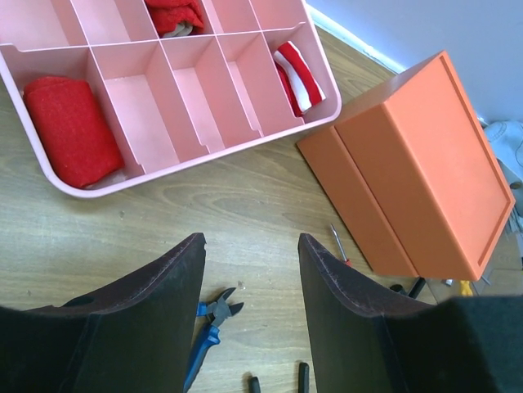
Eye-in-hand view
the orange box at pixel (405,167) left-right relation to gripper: right
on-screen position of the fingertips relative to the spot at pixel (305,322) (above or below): above
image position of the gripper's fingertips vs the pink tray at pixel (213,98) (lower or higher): lower
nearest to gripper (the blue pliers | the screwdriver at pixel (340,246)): the blue pliers
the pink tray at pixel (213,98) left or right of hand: left
